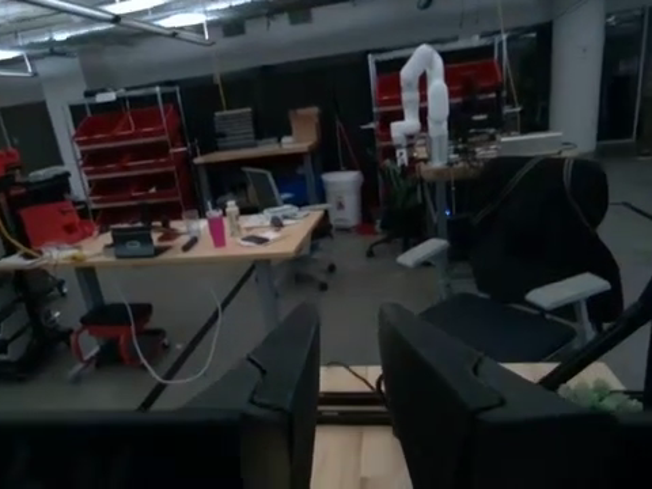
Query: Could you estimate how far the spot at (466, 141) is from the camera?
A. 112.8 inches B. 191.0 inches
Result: A
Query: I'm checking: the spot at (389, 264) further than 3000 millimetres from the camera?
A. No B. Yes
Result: B
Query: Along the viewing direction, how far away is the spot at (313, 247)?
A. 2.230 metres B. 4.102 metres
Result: B
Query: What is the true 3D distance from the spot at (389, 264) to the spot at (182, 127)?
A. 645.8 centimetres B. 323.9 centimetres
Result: B
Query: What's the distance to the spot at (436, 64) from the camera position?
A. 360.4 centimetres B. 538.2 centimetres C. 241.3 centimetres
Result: C
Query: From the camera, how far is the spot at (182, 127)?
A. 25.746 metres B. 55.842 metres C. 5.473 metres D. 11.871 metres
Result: C
